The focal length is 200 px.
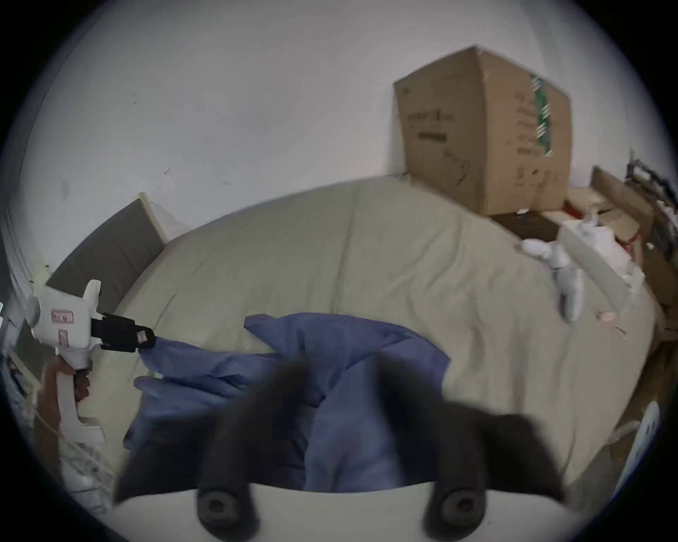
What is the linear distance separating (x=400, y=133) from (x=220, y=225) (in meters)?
0.995

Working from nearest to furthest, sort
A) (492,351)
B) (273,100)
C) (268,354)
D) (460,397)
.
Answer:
(460,397) < (492,351) < (268,354) < (273,100)

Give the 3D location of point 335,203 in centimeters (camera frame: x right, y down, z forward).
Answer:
(-1.3, -24.7, 70.2)

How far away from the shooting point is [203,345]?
0.302 metres

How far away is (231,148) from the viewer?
2.508 ft

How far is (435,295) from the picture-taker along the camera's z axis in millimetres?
294

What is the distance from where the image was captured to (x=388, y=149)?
2.810 ft

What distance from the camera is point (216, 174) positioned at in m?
0.830

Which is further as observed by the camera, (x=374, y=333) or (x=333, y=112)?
(x=333, y=112)

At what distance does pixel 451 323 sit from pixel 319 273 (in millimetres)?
257

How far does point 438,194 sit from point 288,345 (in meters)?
0.677

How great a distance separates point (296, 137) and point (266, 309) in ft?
2.702

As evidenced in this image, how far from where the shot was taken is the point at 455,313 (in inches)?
10.21

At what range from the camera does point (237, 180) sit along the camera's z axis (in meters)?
0.871

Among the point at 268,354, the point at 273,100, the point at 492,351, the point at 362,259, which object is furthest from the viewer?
the point at 273,100

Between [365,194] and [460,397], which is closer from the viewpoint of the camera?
[460,397]

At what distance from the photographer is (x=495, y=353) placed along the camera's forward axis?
195mm

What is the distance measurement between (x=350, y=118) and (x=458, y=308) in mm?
915

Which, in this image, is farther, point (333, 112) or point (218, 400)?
point (333, 112)

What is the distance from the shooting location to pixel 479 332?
225mm

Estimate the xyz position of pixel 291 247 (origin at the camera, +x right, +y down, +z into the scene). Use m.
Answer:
(-0.121, -0.061, 0.505)

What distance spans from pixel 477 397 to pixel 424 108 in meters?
0.844

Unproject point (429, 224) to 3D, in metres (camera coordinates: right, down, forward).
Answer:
(0.228, -0.117, 0.466)
